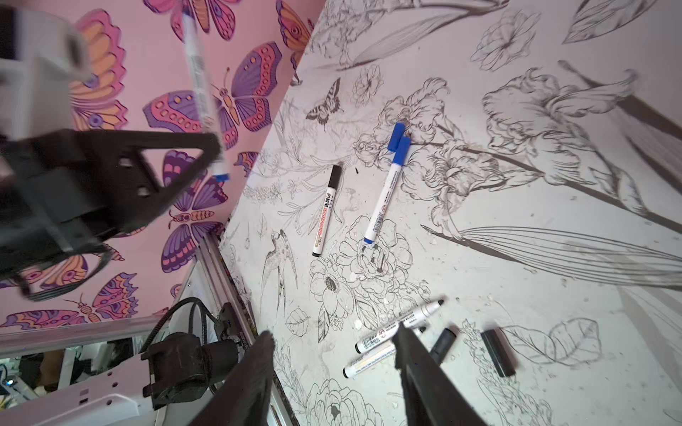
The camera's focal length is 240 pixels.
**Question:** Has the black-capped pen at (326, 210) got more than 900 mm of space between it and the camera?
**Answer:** no

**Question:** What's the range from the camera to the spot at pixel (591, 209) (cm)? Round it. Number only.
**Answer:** 20

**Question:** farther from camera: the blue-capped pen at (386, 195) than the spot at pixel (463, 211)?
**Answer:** yes

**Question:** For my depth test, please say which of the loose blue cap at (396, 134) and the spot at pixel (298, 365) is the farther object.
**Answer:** spot at pixel (298, 365)

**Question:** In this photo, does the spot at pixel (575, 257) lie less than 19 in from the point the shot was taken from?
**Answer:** yes

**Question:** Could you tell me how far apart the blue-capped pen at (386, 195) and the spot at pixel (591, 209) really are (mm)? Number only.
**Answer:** 185

